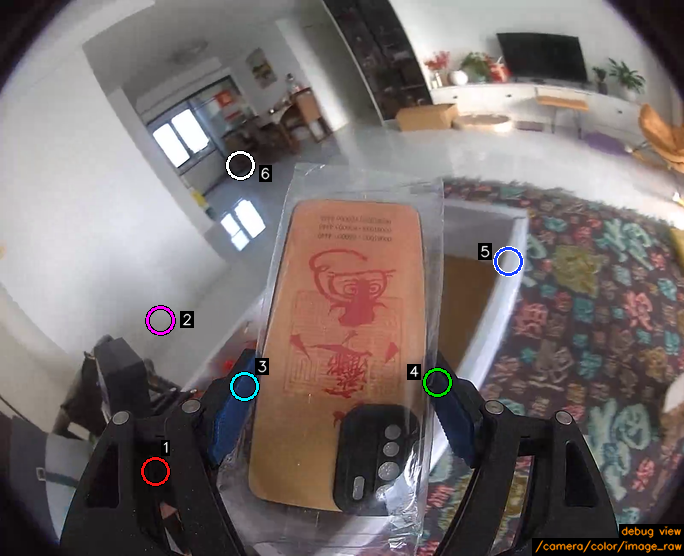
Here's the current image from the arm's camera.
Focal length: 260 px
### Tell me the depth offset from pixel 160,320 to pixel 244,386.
-1639 millimeters.

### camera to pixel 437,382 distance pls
92 millimeters.

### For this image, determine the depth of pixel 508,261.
244 millimeters.

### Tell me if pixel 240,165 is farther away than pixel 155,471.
Yes.

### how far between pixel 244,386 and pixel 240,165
5281 millimeters.

